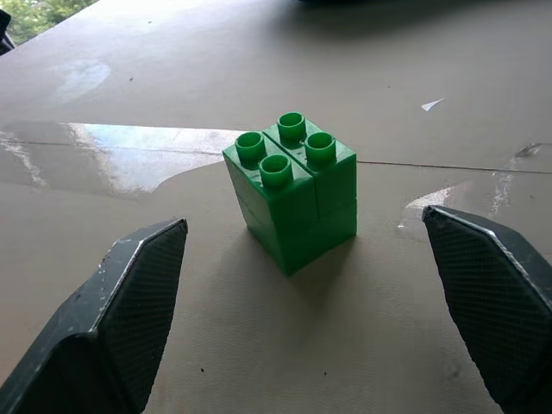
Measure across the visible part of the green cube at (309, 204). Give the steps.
Physical size ≈ 5.3 cm
Opposite edges: (264, 130), (335, 246)
Size in the image = sqrt((335 - 264)^2 + (246 - 130)^2) = 136 px
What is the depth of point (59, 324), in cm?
5.8
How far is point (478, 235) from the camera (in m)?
0.075
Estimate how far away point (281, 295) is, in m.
0.126
